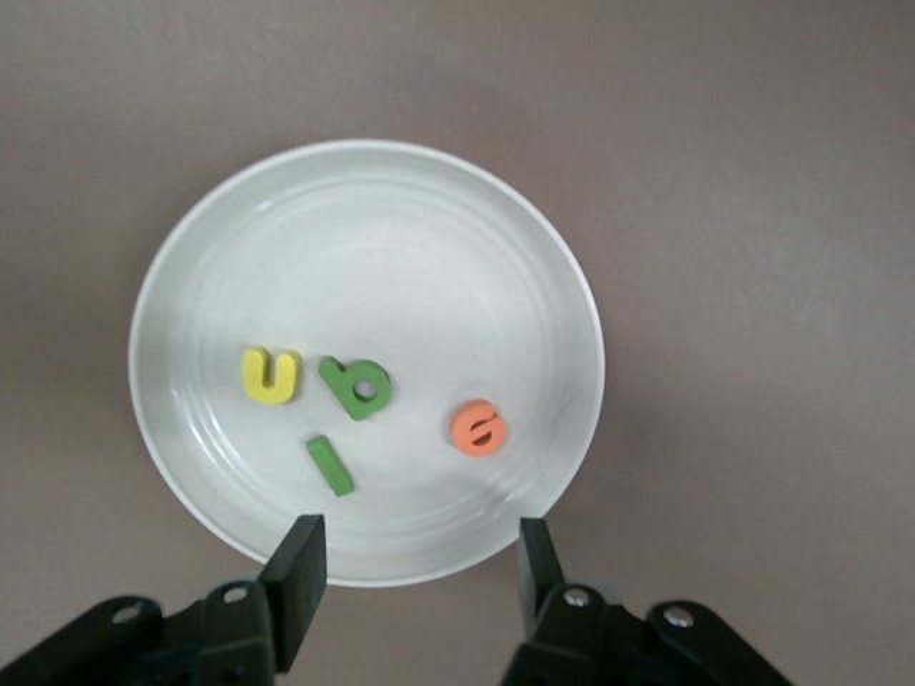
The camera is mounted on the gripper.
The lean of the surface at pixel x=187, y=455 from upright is 52 degrees.
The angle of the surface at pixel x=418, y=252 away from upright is 84 degrees.
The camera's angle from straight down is 15 degrees.
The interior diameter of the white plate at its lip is 0.191 m.
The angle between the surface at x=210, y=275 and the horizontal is 28 degrees.
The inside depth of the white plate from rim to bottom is 0.020 m.
